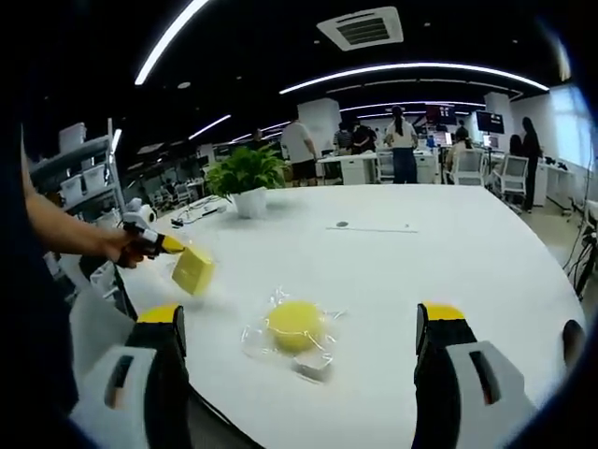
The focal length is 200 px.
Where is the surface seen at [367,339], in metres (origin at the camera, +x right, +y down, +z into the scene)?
(0.095, 0.168, 0.233)

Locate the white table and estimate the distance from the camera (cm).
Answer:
[449, 253], 35.7 cm

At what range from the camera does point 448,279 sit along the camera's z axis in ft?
0.941

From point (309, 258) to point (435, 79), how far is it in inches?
220.97

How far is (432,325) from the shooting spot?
0.070m

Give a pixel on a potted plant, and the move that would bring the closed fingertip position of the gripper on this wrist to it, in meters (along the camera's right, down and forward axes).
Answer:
(246, 173), offset (-0.239, -0.254, 0.659)

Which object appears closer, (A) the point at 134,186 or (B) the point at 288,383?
(B) the point at 288,383

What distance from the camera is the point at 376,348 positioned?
0.701 ft

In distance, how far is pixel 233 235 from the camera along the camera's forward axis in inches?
28.50

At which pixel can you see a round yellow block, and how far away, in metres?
[294,326], 0.241 metres

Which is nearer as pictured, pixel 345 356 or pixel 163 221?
pixel 345 356

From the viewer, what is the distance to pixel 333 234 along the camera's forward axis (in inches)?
22.68

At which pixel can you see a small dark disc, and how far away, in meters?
(343, 224), 0.629 meters

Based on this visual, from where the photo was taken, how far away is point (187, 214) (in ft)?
4.181

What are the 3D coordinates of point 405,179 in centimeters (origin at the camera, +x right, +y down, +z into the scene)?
(148.0, -59.4, 247.4)

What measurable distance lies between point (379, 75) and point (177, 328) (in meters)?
5.298

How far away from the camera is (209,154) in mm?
5582

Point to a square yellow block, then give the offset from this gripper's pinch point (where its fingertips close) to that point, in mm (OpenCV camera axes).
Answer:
[192, 269], offset (-213, 36, 194)

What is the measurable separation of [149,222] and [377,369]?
1.710 feet

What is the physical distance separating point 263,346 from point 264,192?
71.4 cm

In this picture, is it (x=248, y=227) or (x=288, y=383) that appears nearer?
(x=288, y=383)

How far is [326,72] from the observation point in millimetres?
3141
